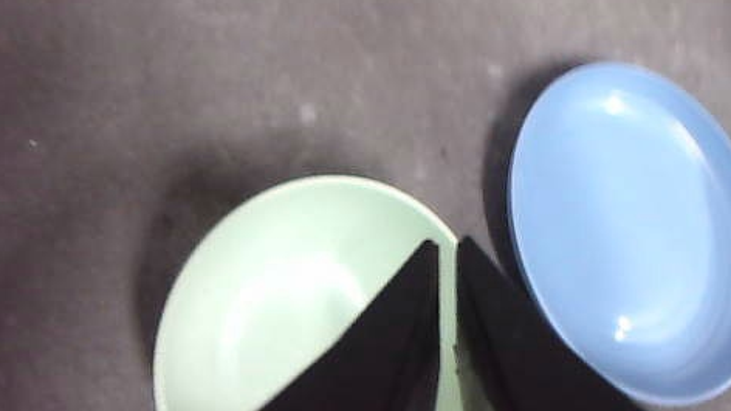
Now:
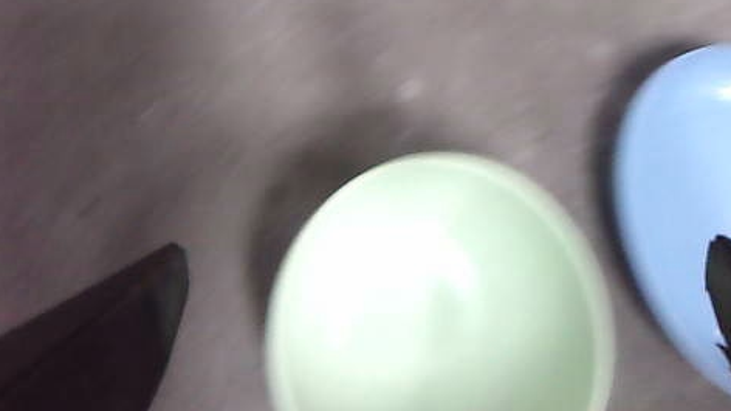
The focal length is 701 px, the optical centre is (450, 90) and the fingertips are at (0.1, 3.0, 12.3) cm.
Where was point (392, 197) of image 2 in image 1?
[284, 220]
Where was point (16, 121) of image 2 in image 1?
out of view
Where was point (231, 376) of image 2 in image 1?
out of view
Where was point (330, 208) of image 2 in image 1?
[218, 233]
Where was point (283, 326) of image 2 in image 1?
[170, 356]
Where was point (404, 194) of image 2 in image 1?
[296, 217]
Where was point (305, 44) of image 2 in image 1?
[200, 69]
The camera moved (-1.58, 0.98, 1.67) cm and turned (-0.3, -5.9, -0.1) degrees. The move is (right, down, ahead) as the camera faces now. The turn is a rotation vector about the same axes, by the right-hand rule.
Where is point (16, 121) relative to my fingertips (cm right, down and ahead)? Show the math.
In image 1: out of view, so can't triangulate
Depth by eye: about 28.2 cm
Right of the camera: about -17.3 cm
Down from the camera: about 1.2 cm
From the fingertips = (right, down, depth) - fingertips = (-17.3, 1.2, 28.2) - (0.1, 3.0, 12.3) = (-17.4, -1.8, 15.9) cm
Between the fingers? no
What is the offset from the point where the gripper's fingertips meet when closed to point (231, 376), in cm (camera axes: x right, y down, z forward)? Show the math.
In image 1: out of view, so can't triangulate
Depth by eye: about 28.2 cm
Right of the camera: about -8.7 cm
Down from the camera: about 11.4 cm
From the fingertips = (right, down, depth) - fingertips = (-8.7, 11.4, 28.2) - (0.1, 3.0, 12.3) = (-8.8, 8.4, 15.9) cm
Between the fingers? no
